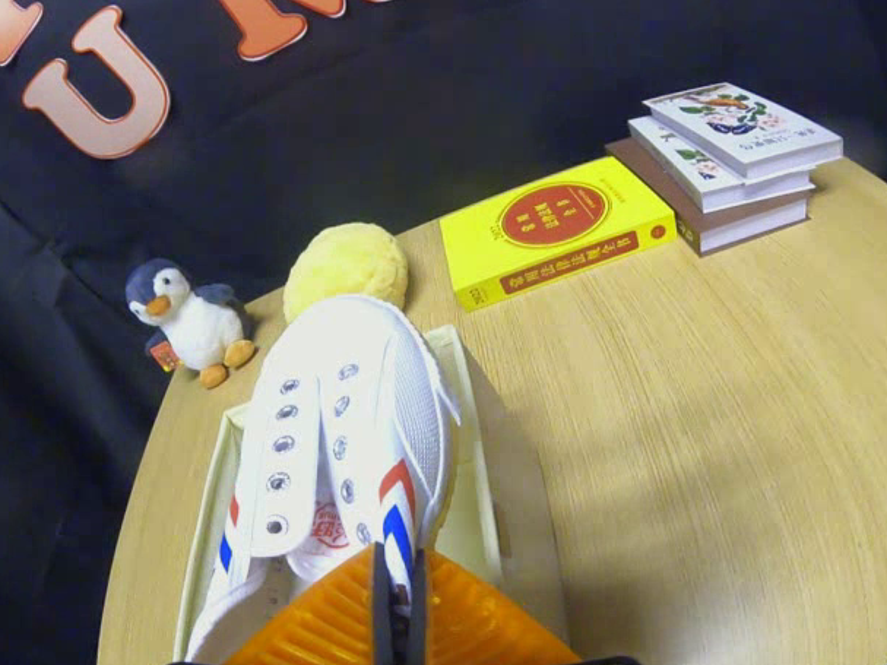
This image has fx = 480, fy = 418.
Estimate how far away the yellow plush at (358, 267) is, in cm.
59.1
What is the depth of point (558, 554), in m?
0.312
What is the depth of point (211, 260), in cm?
94.7
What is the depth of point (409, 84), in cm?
64.3
